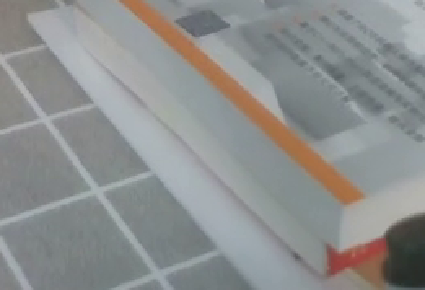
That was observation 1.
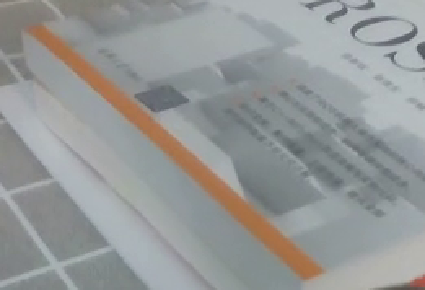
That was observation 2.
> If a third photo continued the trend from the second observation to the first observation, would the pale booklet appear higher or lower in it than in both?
higher
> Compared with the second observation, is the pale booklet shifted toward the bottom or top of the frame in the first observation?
top
